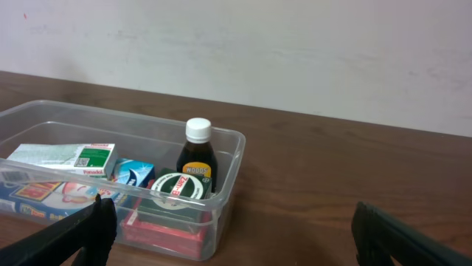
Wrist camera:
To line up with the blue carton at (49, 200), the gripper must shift left.
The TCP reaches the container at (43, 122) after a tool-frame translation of 28 cm to the left, 6 cm down and 25 cm forward.
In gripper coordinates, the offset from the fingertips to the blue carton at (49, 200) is 21 cm to the left, 12 cm down and 14 cm forward.
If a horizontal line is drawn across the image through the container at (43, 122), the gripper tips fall below it.
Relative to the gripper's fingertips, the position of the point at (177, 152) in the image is higher.
